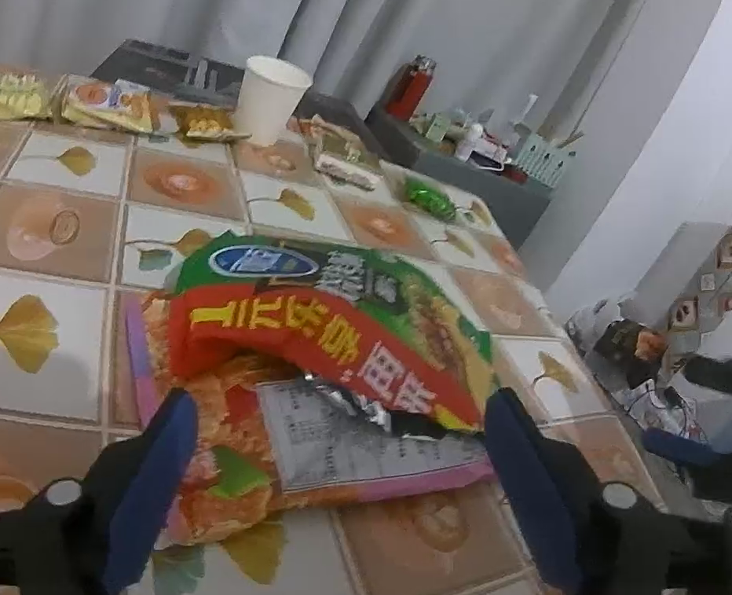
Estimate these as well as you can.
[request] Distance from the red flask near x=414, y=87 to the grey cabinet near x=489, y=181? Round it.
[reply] 33 cm
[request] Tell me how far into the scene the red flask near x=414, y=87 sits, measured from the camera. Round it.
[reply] 125 cm
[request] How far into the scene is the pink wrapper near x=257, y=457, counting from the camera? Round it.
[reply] 19 cm
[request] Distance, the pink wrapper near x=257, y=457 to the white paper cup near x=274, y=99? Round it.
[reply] 39 cm
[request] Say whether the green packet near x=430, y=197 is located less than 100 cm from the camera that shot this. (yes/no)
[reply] yes
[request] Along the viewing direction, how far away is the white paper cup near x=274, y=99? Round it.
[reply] 46 cm
